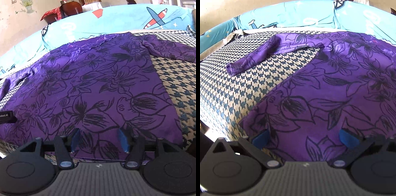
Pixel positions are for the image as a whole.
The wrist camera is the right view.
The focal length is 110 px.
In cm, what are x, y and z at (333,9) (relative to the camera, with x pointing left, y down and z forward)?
(-14.9, -40.2, 37.1)

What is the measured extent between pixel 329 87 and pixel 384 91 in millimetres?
113

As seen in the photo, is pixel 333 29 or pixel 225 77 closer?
pixel 225 77

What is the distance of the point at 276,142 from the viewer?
5.42 inches

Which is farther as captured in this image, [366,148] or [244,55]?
[244,55]

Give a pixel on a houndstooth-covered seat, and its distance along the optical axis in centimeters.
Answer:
(232,87), 24.0 centimeters

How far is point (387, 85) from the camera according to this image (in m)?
0.181

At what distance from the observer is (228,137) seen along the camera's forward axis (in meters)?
0.195

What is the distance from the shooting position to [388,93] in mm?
166

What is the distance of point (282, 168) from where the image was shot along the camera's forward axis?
53 mm

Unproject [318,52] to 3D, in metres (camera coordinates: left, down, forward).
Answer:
(-0.053, -0.122, 0.282)

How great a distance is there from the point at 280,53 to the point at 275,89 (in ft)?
0.596

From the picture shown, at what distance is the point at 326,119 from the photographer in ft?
0.488

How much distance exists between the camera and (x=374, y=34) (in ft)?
1.162

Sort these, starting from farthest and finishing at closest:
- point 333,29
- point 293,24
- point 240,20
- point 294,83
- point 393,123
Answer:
point 240,20
point 293,24
point 333,29
point 294,83
point 393,123

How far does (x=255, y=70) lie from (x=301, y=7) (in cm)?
42.7

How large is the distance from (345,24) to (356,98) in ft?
1.362

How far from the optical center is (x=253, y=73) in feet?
0.871
